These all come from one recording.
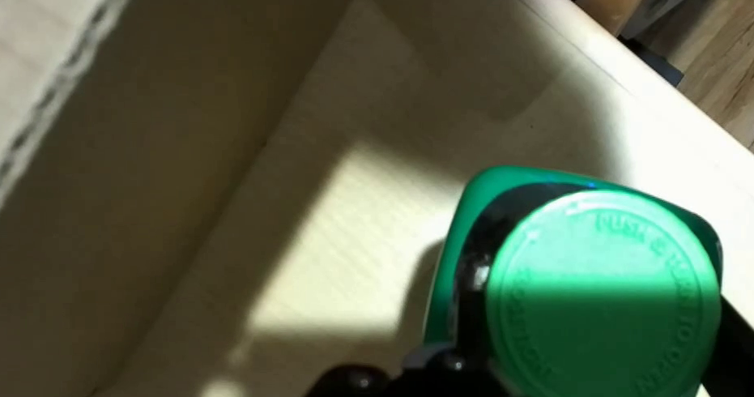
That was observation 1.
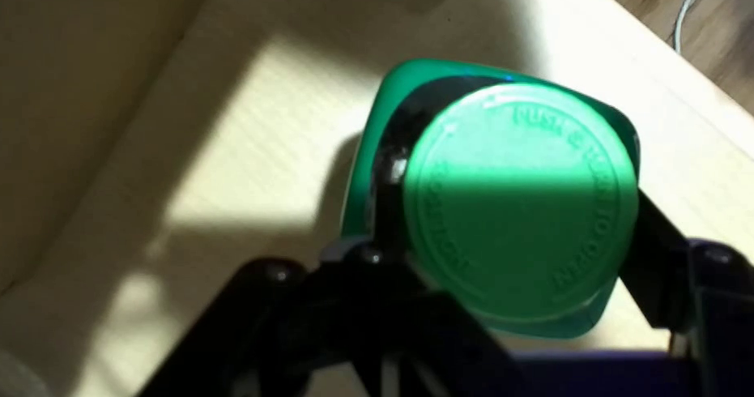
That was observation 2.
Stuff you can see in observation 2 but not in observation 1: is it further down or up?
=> down
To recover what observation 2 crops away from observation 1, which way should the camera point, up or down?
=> up
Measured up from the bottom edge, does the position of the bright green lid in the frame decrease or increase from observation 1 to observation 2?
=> increase
